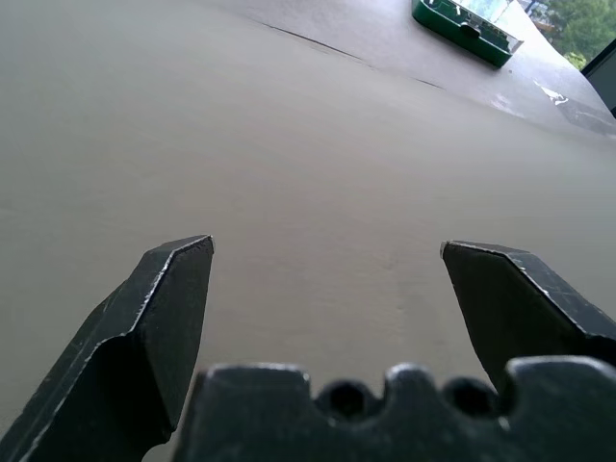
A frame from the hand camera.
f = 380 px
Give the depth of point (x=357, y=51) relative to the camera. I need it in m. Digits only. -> 0.283
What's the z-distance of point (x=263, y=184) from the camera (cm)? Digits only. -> 17.0
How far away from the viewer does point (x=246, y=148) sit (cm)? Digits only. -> 17.9
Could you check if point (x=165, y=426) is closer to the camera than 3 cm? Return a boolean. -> False
